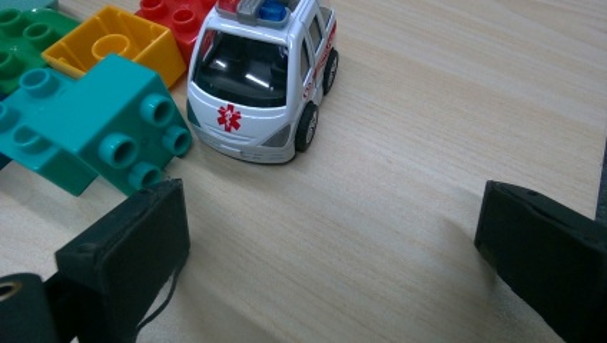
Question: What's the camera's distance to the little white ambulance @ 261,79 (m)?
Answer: 0.094 m.

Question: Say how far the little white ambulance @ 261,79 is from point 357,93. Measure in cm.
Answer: 4.8 cm.

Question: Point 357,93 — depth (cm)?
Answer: 12.7 cm.

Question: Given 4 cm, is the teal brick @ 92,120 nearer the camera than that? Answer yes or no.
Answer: No.

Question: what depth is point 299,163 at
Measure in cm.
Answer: 11.2 cm.

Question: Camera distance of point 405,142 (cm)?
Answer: 11.6 cm.

